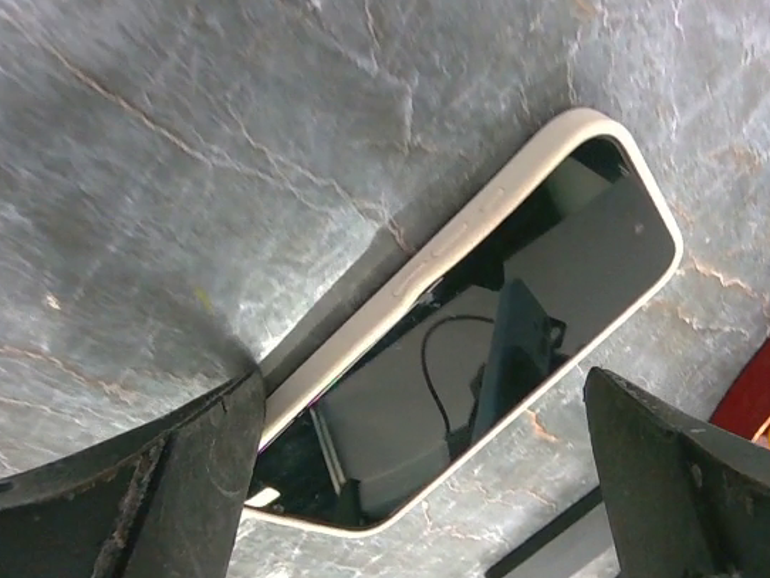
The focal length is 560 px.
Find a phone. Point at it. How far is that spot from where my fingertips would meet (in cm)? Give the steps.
Where the fingertips would meet: at (423, 381), depth ≈ 14.9 cm
Phone: at (568, 239), depth ≈ 15.5 cm
Forward = object depth - fingertip depth = 15.5 - 14.9 = 0.6 cm
Right of the fingertips ≈ 4.0 cm
Down from the fingertips ≈ -3.9 cm
Straight-line distance = sqrt(forward^2 + right^2 + down^2) = sqrt(0.6^2 + 4.0^2 + (-3.9)^2) = 5.6 cm
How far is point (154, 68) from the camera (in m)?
0.096
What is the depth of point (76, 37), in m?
0.089
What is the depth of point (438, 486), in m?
0.226
